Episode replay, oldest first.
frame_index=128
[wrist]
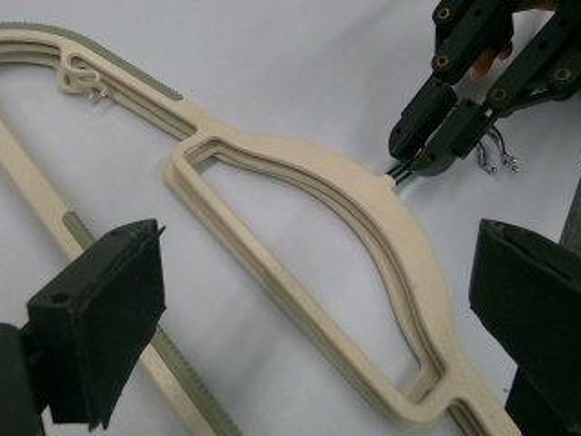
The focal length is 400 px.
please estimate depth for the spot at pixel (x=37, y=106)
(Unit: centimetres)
20.6
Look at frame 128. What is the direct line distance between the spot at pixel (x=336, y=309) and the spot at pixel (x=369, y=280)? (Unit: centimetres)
2.1
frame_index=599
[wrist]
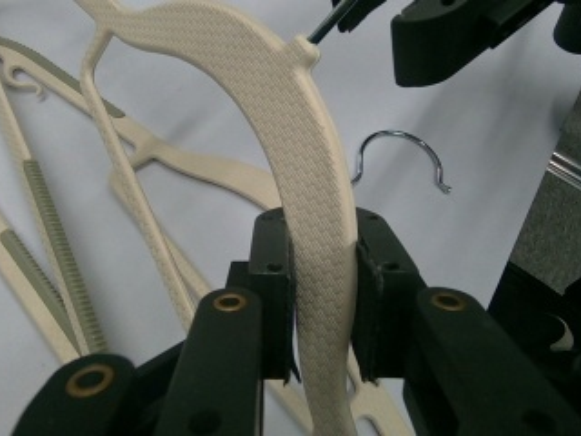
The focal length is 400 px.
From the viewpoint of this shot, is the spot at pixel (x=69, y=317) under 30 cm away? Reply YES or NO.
YES.
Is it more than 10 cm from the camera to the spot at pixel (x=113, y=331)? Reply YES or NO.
YES.
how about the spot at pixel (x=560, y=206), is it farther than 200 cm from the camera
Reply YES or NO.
NO.
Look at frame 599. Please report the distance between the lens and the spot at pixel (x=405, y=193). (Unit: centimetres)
21.0
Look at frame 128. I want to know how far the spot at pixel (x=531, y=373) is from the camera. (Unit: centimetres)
7.8
